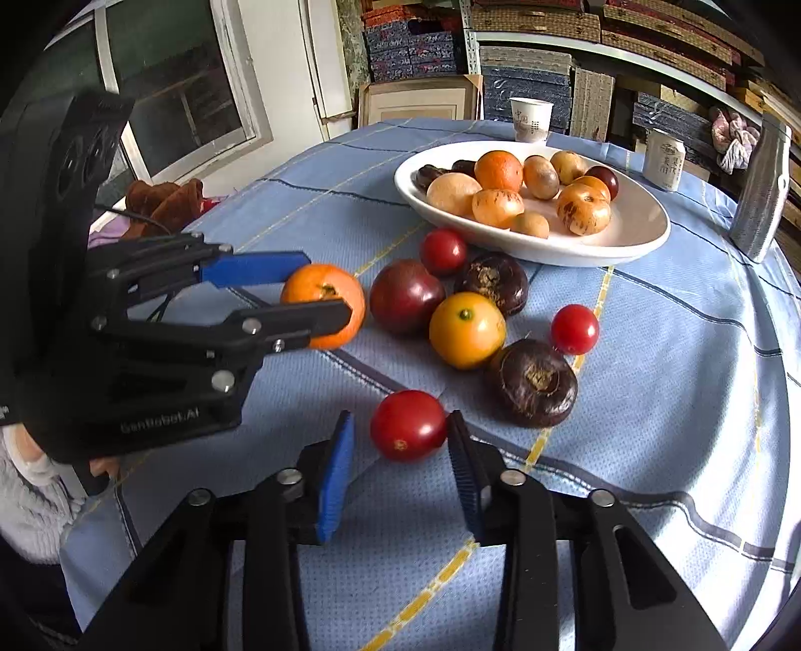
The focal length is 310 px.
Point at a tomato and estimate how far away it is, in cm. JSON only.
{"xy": [408, 426], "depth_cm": 11.0}
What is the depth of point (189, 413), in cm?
7.0
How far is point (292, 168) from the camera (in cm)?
41.7
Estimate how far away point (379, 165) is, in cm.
38.0
